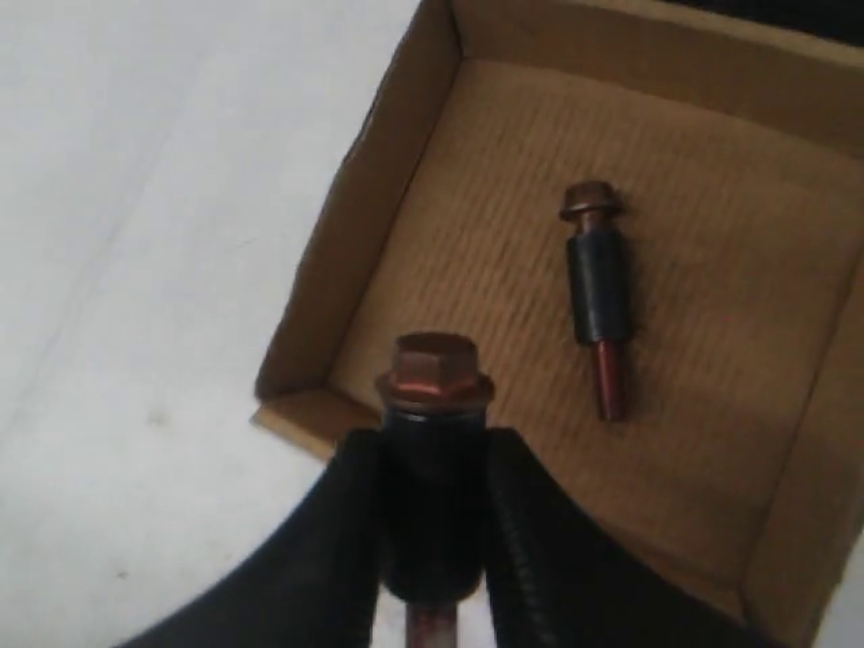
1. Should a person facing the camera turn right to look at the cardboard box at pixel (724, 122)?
no
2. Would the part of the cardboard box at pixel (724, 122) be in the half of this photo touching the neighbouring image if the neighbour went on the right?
yes
